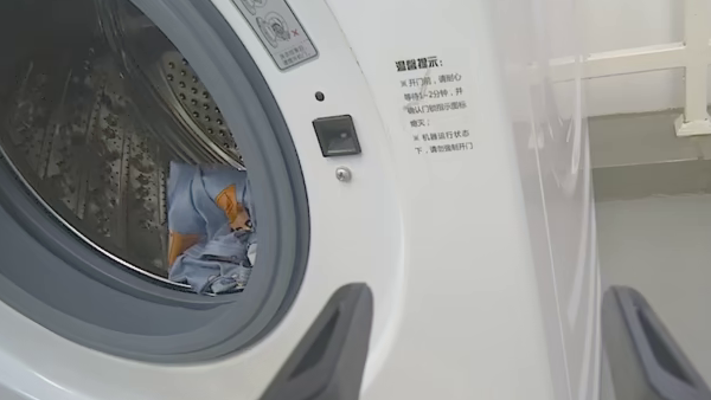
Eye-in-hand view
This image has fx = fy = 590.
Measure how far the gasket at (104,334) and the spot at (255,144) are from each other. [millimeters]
246
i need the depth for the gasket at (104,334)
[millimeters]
488
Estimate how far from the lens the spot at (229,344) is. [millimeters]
439
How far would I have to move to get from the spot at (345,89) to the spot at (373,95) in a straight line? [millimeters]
27
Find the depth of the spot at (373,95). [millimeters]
281
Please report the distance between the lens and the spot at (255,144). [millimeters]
338
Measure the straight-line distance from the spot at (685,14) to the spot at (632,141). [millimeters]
252
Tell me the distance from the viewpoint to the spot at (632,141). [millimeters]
1118
